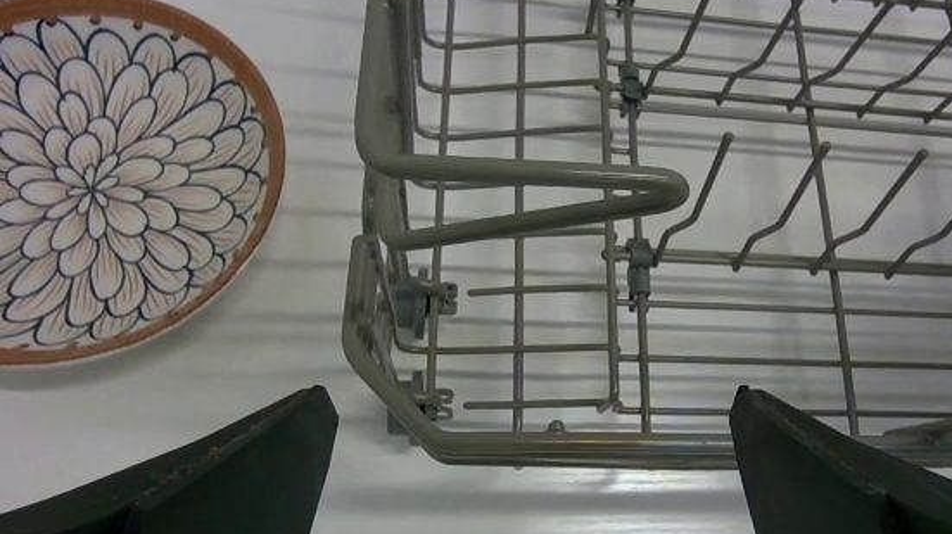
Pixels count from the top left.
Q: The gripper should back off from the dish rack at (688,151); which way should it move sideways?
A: left
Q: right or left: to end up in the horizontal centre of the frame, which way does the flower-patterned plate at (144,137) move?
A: right
